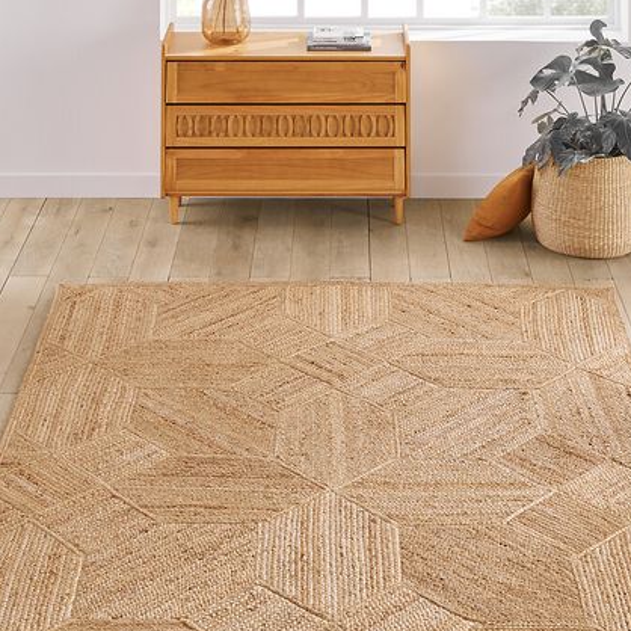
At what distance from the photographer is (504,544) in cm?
355

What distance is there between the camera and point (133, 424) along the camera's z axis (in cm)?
417

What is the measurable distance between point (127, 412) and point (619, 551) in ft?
4.50

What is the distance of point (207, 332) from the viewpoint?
15.7 feet

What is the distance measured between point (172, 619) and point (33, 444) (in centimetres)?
94

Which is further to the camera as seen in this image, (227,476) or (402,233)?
(402,233)

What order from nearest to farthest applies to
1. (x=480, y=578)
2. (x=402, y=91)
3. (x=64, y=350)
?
(x=480, y=578)
(x=64, y=350)
(x=402, y=91)

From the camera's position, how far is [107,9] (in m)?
5.95

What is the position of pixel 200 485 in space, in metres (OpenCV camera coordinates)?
(-0.27, 0.40, 3.84)

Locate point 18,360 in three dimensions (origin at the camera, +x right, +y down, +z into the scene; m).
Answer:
(-0.82, 0.12, 4.60)

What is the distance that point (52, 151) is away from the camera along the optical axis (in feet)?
20.0

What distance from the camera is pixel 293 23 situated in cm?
623

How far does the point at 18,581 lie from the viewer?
11.1ft

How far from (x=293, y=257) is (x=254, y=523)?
194 centimetres

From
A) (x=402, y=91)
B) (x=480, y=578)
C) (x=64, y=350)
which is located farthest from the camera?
(x=402, y=91)

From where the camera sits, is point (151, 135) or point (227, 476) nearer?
point (227, 476)

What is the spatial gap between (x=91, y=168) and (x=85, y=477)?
243cm

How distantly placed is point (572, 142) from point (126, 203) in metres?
1.67

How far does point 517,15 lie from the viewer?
243 inches

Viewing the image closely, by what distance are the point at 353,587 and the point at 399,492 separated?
0.46 m

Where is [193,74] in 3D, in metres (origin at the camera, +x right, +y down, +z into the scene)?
(-0.41, -0.81, 5.60)

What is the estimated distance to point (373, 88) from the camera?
5598 mm

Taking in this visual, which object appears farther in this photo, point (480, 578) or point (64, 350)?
point (64, 350)
